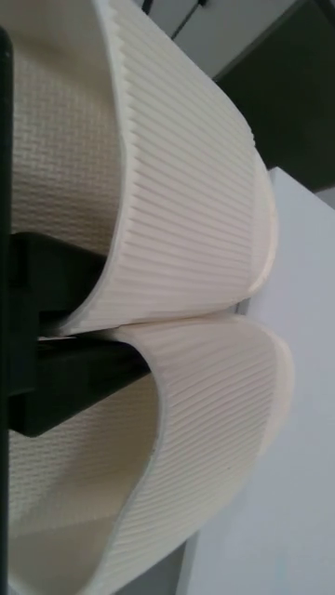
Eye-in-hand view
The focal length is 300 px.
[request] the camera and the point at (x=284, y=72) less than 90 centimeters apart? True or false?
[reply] true
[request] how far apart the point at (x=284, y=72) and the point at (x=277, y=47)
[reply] about 4.0 centimeters
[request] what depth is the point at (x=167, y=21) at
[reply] about 39.6 centimeters
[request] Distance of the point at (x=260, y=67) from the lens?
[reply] about 42.9 centimeters
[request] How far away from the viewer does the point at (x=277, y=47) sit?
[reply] about 40.0 centimeters
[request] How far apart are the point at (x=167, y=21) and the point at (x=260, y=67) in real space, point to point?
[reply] about 13.9 centimeters
